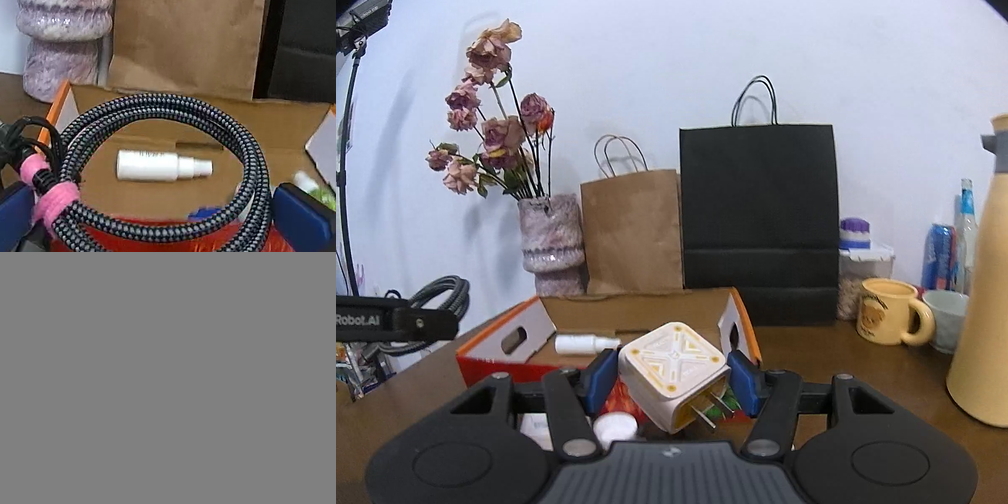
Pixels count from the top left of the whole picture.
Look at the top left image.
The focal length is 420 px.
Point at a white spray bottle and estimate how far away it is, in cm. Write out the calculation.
Location: (158, 165)
Edge pixels: (115, 165), (212, 170)
Size in pixels = sqrt((212 - 115)^2 + (170 - 165)^2) = 97 px
Physical size: about 10.0 cm
Distance = focal length * physical size / size in pixels = 420 * 10.0 / 97 = 43.3 cm
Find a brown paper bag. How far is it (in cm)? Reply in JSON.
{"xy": [191, 7], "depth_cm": 54.9}
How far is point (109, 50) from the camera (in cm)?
63.3
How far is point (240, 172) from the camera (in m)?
0.456
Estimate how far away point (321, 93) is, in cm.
51.7
